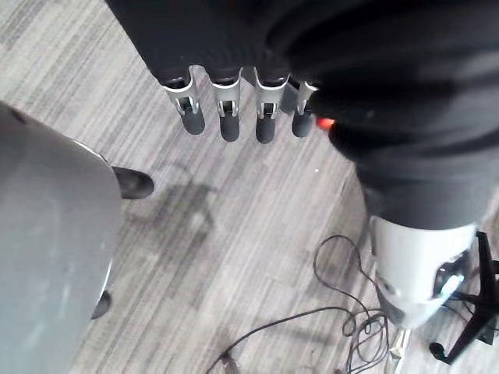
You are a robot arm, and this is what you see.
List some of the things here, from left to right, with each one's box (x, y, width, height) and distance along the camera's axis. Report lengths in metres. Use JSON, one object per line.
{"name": "thin black cable", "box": [206, 235, 183, 139], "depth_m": 0.817}
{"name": "red object", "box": [317, 118, 17, 13], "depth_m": 0.698}
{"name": "black metal stand", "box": [430, 231, 69, 134], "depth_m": 0.862}

